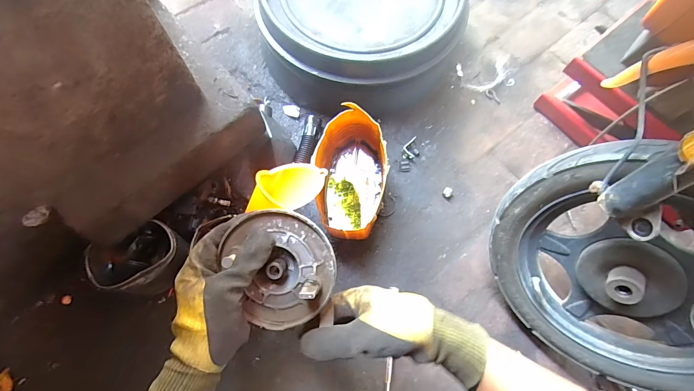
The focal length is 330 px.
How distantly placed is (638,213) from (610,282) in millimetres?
118

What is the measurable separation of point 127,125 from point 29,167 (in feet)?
0.379

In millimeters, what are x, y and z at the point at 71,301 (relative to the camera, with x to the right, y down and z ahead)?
(-484, 186, 586)

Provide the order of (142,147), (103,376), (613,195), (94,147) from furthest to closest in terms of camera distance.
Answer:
(103,376), (142,147), (94,147), (613,195)

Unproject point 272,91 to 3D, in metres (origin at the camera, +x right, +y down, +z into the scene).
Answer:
(-0.164, -0.228, 0.729)

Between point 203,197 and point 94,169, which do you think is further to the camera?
point 203,197

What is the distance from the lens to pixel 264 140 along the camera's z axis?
0.632 m

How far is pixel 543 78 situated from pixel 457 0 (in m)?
0.298

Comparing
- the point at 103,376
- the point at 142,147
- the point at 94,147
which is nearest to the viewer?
the point at 94,147

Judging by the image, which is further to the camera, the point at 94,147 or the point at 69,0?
the point at 94,147

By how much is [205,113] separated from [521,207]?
1.637ft

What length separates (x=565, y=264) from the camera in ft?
1.647

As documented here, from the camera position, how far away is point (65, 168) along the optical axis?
0.429 m

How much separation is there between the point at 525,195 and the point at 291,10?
538 mm

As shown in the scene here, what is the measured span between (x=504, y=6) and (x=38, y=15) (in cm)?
91.9

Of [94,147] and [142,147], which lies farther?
[142,147]

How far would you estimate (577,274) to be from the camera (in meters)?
0.484

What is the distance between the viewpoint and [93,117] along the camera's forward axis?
0.410 m

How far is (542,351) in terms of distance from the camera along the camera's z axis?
22.59 inches

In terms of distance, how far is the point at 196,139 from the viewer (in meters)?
0.506

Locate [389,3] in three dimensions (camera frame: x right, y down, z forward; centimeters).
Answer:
(8.8, -39.1, 67.9)

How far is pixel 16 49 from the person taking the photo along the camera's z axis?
0.311m

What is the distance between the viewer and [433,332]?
0.322m
